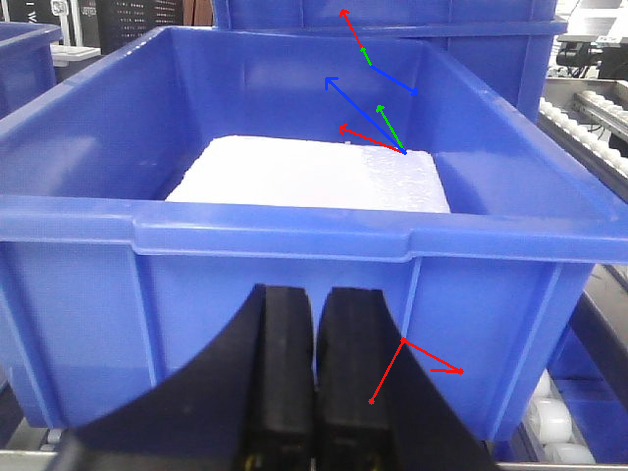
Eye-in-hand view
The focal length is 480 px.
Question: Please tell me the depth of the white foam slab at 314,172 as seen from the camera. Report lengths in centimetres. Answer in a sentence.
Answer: In this image, the depth of the white foam slab at 314,172 is roughly 49.2 cm.

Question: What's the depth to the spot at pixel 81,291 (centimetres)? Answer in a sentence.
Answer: Measured from the camera, the spot at pixel 81,291 is 25.1 cm away.

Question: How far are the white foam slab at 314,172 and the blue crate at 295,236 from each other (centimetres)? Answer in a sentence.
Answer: The straight-line distance between the white foam slab at 314,172 and the blue crate at 295,236 is 28.9 cm.

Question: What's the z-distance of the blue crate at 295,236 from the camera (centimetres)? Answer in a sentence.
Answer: The estimated depth of the blue crate at 295,236 from the camera is 20.8 cm.

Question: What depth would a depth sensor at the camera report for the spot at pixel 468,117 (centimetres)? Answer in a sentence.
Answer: Measured from the camera, the spot at pixel 468,117 is 42.9 cm away.

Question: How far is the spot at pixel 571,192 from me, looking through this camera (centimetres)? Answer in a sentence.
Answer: The camera depth at the spot at pixel 571,192 is 26.2 cm.

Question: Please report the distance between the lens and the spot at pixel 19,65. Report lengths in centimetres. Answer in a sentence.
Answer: The distance between the camera and the spot at pixel 19,65 comes out to 58.2 cm.

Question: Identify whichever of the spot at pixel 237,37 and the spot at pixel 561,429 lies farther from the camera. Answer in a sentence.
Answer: Of the spot at pixel 237,37 and the spot at pixel 561,429, the one farther from the camera is the spot at pixel 237,37.

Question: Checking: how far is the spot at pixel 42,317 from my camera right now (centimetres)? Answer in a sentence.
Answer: The distance between the lens and the spot at pixel 42,317 is 26.0 cm.

